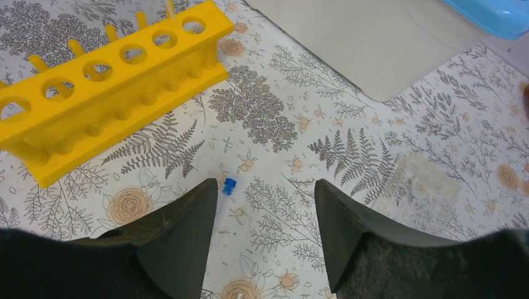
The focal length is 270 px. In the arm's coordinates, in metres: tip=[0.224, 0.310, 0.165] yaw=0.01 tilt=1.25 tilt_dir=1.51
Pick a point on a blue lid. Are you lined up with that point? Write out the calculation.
Blue lid: pixel (500, 15)
Spot straight below the gripper: (236, 219)
Offset right in the picture ≈ 0.192 m
Offset up in the picture ≈ 0.145 m
Picture right, in the arm's axes = (cos(yaw), sin(yaw)) = (cos(0.01), sin(0.01)) = (1.000, 0.010)
Picture up, in the arm's axes = (-sin(yaw), cos(yaw)) = (-0.010, 1.000)
Move = offset right · picture right + offset up · picture up = 0.192 · (1.000, 0.010) + 0.145 · (-0.010, 1.000) = (0.191, 0.147) m
Target = tip + move = (0.224, 0.310) + (0.191, 0.147) = (0.415, 0.457) m
Distance to move = √(0.191² + 0.147²) = 0.241 m
Lined up (within 0.02 m)? 0.241 ≥ 0.02, so no
